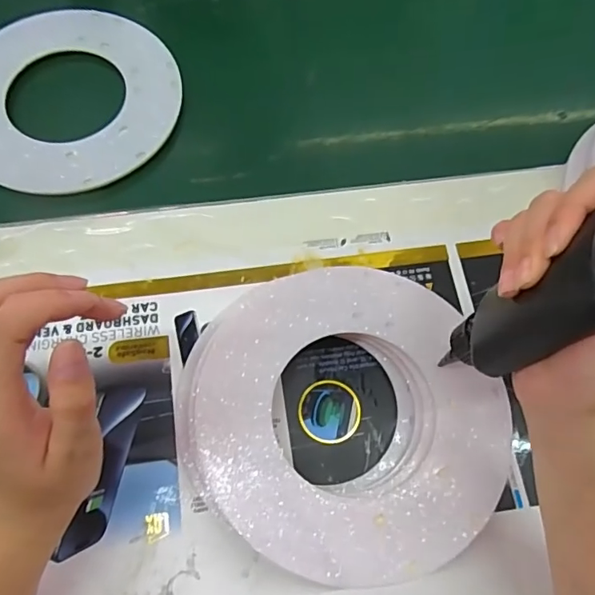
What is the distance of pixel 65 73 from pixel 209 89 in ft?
0.410

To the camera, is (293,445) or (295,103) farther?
(295,103)

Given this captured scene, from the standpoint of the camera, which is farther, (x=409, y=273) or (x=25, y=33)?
(x=25, y=33)

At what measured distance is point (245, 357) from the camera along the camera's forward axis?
0.340 m

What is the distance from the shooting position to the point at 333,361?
14.72 inches

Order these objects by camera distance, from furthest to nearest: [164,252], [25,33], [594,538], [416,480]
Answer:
1. [25,33]
2. [164,252]
3. [416,480]
4. [594,538]

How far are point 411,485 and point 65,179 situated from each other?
343mm

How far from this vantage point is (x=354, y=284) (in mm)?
353

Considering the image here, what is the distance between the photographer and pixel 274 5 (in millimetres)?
502

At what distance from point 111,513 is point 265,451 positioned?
0.366ft

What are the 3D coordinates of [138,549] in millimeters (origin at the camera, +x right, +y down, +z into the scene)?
(-101, 160, 320)

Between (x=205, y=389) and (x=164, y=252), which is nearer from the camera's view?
(x=205, y=389)

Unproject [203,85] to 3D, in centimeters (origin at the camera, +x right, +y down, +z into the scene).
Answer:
(-8.3, -18.7, 45.9)

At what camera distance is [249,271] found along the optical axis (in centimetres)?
39.3

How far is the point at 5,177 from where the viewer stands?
1.343 ft

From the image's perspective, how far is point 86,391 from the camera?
217 millimetres

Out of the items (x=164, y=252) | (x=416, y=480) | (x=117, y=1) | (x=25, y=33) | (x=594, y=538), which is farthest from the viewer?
(x=117, y=1)

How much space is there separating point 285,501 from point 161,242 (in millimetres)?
217

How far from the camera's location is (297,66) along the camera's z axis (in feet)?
1.553

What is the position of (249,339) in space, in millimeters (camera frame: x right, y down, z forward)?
(-33, 29, 347)

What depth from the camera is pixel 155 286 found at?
0.388 m

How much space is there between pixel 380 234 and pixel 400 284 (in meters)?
0.070

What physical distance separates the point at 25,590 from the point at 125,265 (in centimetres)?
21.9
